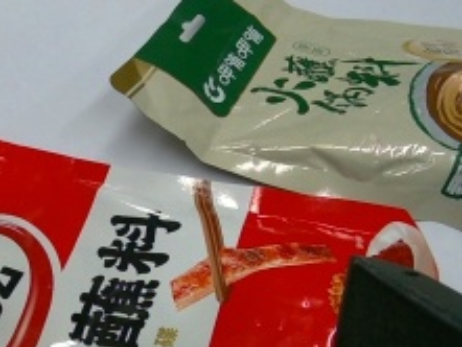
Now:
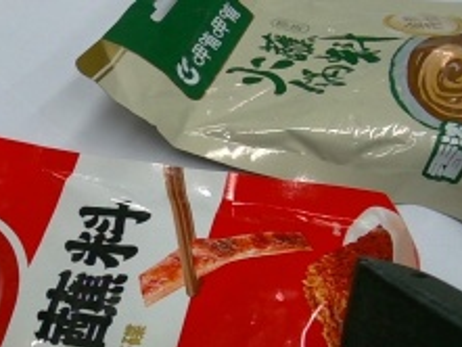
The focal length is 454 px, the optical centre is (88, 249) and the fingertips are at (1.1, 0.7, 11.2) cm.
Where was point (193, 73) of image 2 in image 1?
[219, 91]
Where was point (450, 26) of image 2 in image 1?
out of view
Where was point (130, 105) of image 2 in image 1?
[160, 120]
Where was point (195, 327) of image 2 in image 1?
[225, 331]
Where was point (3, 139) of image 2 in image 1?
[35, 149]
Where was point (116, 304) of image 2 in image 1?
[148, 308]
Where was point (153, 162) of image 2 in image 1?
[181, 174]
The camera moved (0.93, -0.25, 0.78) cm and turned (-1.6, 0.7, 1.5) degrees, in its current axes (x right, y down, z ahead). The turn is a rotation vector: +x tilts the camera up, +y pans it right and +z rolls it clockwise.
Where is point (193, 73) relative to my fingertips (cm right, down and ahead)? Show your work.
In image 1: (219, 91)
Lens distortion: small
Corrected for the turn = (219, 91) rotated by (1.6, -0.7, -1.5) degrees = (210, 74)
Shift in x = 210 − 193 = 17 px
Pixels from centre = 210 − 88 = 122 px
Depth = (focal length × move right − pixels from centre × move ahead) ÷ shift = (454 × 0.93 − 122 × 0.78) ÷ 17 = (422.22 − 95.16) ÷ 17 = 327.06 ÷ 17 = 19.2 cm
Right of the camera = (x − centre x) × depth ÷ focal length = (193 − 88) × 19.2 ÷ 454 = 4.4 cm
Down from the camera = (y − centre y) × depth ÷ focal length = (73 − 249) × 19.2 ÷ 454 = -7.4 cm
From the fingertips = (right, down, depth) − fingertips = (4.4, -7.4, 19.2) − (1.1, 0.7, 11.2) = (3.3, -8.1, 8.0) cm
Between the fingers? no
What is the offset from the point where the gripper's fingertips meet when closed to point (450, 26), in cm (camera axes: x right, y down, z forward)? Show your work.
In image 1: out of view, so can't triangulate
Estimated depth ≈ 18.3 cm
Right of the camera ≈ 14.8 cm
Down from the camera ≈ -9.1 cm
From the fingertips = (right, down, depth) − fingertips = (14.8, -9.1, 18.3) − (1.1, 0.7, 11.2) = (13.7, -9.8, 7.1) cm
Between the fingers? no
